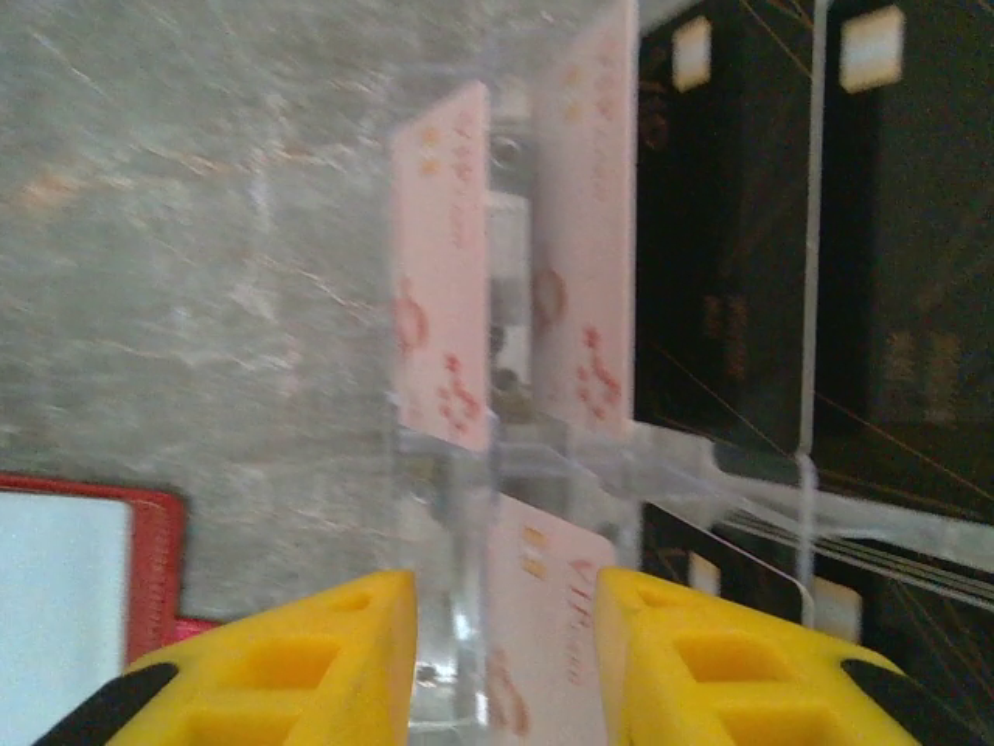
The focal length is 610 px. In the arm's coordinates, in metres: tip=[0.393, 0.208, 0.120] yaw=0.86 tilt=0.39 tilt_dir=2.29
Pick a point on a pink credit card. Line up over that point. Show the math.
Pink credit card: at (544, 630)
Going straight down, the gripper lands at: (485, 458)
Error right in the image ≈ 0.012 m
Error up in the image ≈ -0.026 m
Image right, in the arm's axes = (cos(yaw), sin(yaw)) = (cos(0.86), sin(0.86)) = (0.652, 0.758)
Image up, in the arm's axes = (-sin(yaw), cos(yaw)) = (-0.758, 0.652)
Move = error right · image right + error up · image up = 0.012 · (0.652, 0.758) + (-0.026) · (-0.758, 0.652) = (0.028, -0.008) m
New position = tip + move = (0.393, 0.208) + (0.028, -0.008) = (0.421, 0.200) m
Distance to move = √(0.028² + (-0.008)²) = 0.029 m
Lined up to begin with (within 0.02 m)? 0.029 ≥ 0.02, so no
